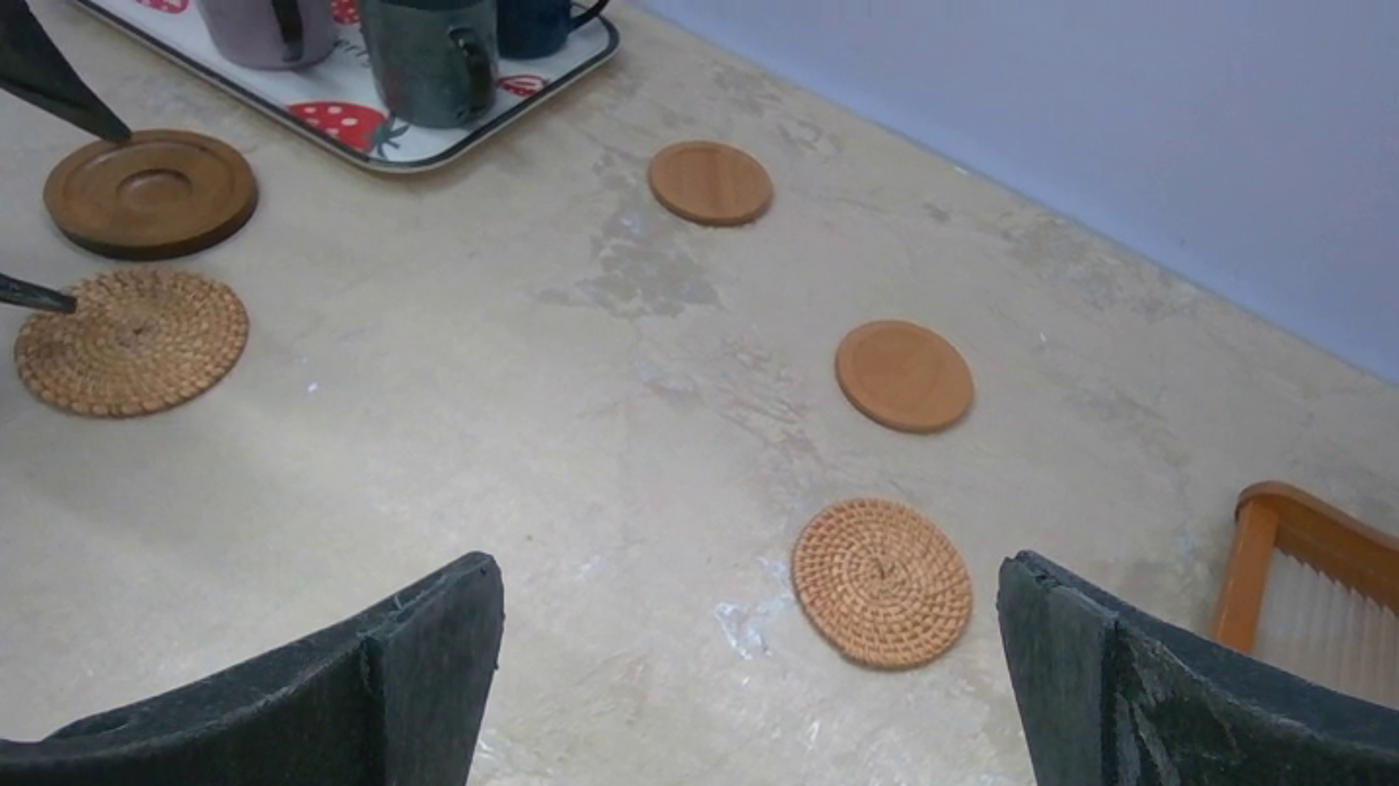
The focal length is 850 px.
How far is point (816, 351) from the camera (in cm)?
54.5
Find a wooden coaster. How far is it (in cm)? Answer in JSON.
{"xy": [150, 199], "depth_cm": 50.9}
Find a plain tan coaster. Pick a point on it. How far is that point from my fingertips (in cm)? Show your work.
Where the fingertips would meet: at (749, 567), depth ≈ 15.0 cm
Plain tan coaster: at (899, 368), depth ≈ 54.5 cm
Ahead = object depth − fingertip depth = 54.5 − 15.0 = 39.5 cm
Right of the fingertips ≈ 9.2 cm
Down from the fingertips ≈ -8.8 cm
Straight-line distance = √(ahead² + right² + down²) = √(39.5² + 9.2² + (-8.8)²) = 41.5 cm
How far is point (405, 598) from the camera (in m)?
0.119
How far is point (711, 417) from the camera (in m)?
0.501
